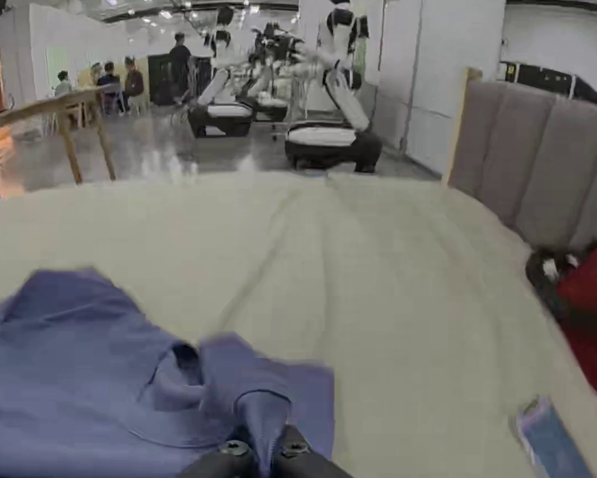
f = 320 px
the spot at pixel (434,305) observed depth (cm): 36.4
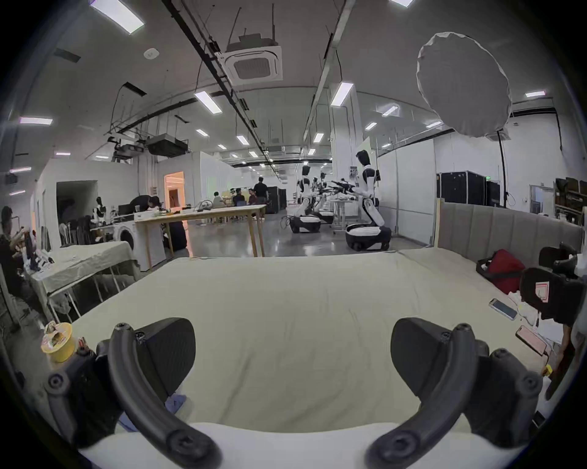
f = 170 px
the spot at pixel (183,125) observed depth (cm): 593.5
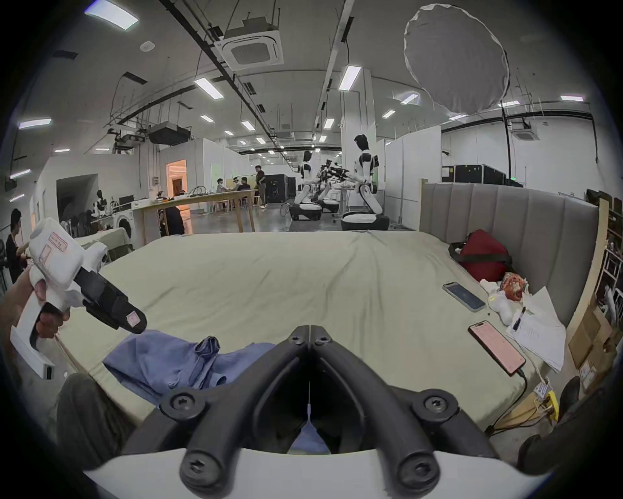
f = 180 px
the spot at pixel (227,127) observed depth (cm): 661.6
